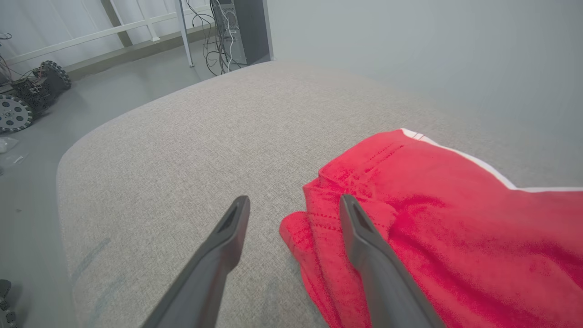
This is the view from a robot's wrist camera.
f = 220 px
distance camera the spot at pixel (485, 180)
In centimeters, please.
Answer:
12 centimeters
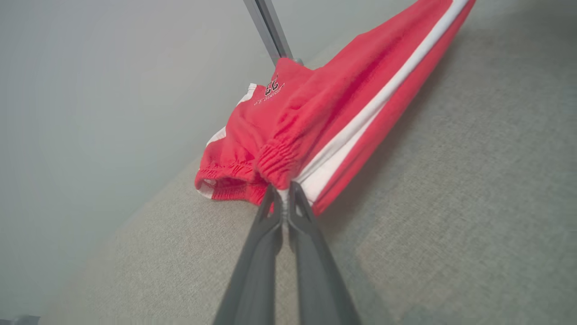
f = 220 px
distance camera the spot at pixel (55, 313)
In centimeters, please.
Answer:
26 centimeters
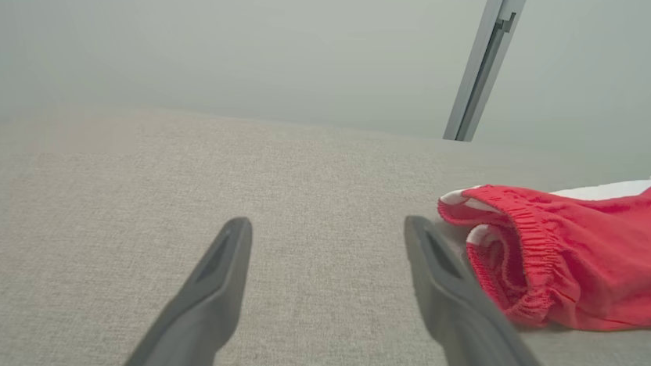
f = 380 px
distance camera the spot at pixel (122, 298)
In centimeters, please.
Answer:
21 centimeters
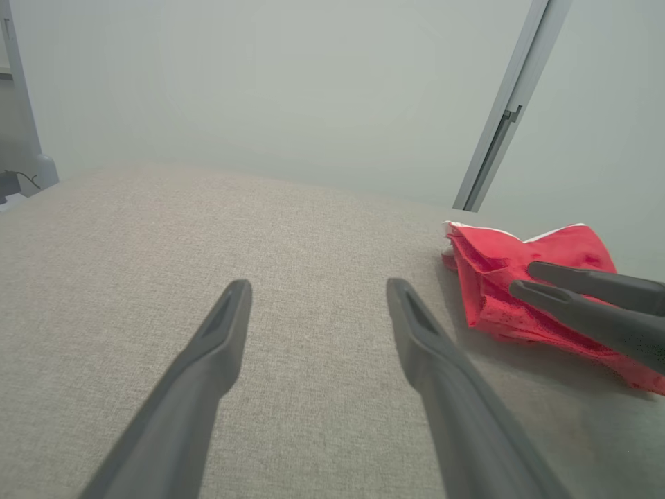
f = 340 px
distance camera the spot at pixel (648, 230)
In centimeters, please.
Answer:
85 centimeters
